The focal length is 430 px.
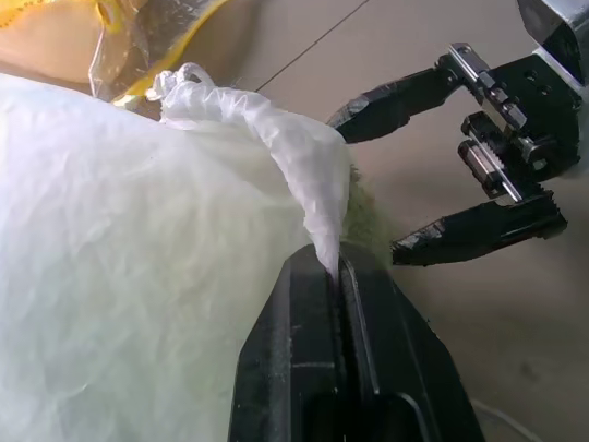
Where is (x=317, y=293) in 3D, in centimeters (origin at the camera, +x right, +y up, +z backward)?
(0.4, -1.2, -7.1)

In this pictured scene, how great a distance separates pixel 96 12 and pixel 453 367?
0.298m

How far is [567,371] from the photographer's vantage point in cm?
18.3

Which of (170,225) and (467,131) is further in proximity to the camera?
(467,131)

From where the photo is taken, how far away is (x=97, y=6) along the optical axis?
0.883 ft

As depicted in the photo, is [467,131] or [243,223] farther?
[467,131]

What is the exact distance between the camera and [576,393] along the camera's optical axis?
17.8cm

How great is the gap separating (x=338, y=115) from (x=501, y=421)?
5.96 inches

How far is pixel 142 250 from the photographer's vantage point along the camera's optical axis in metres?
0.101

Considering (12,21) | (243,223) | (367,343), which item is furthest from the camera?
(12,21)

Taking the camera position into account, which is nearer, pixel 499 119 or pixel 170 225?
pixel 170 225

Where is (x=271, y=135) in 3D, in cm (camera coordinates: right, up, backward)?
(-0.5, 1.8, -9.4)

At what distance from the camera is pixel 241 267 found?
0.323 feet

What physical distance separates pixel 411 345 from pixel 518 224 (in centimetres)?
12.8

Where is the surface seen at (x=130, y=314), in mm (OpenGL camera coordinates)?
(-36, -20, -92)

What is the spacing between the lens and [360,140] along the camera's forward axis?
0.216 m

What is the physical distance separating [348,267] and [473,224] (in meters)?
0.112

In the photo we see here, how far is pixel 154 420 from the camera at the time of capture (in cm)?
8.2

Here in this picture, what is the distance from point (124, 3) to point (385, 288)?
11.55 inches

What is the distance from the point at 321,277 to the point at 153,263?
0.045m

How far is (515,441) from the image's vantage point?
0.531ft

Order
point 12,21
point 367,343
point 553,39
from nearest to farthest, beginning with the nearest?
point 367,343 → point 553,39 → point 12,21

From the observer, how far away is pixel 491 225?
0.553 feet
